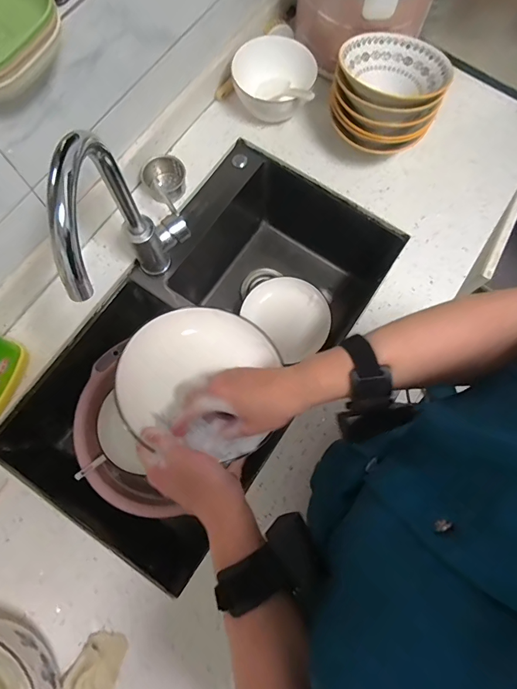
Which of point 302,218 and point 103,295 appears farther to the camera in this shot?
point 302,218

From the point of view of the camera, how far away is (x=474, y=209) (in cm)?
70.6

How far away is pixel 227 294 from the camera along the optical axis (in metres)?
0.937

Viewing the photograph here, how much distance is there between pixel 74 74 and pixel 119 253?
0.826 ft

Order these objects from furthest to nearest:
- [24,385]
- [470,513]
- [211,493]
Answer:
[24,385] > [211,493] > [470,513]

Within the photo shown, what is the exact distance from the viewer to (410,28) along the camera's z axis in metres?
0.707

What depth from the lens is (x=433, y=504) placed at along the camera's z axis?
9.65 inches

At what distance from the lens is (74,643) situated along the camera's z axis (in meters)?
0.523

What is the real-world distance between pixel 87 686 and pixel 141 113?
88.0 centimetres

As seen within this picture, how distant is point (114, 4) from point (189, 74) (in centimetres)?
20.7

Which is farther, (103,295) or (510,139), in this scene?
(510,139)

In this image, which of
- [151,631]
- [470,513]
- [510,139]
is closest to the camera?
[470,513]

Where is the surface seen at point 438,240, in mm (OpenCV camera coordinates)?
(318, -184, 690)

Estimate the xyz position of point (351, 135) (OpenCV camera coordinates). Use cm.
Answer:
(15.5, -34.9, 65.1)

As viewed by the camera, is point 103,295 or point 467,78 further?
point 467,78

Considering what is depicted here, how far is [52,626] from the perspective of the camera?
0.529m

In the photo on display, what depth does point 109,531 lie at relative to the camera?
621mm

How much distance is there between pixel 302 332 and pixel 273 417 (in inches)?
19.87

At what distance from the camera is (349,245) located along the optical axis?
87.7 cm

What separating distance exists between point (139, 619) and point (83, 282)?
45.8cm

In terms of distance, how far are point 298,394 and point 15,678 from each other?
51.5 centimetres

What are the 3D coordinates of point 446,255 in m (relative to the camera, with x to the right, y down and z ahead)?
(0.329, -0.155, 0.681)

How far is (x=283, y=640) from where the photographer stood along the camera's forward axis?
31.6 centimetres
